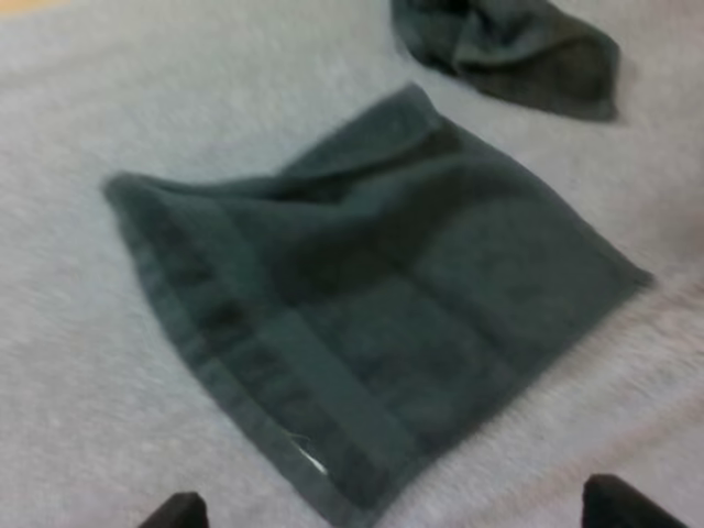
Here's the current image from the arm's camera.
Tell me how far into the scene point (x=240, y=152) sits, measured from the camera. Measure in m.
0.404
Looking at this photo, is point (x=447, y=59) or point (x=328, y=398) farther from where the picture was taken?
point (x=447, y=59)
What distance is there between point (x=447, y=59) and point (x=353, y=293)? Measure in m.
0.186
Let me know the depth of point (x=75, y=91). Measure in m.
0.399
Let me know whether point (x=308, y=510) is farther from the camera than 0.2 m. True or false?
True.
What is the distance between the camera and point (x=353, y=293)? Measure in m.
0.381
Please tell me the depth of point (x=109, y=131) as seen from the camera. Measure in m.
0.393
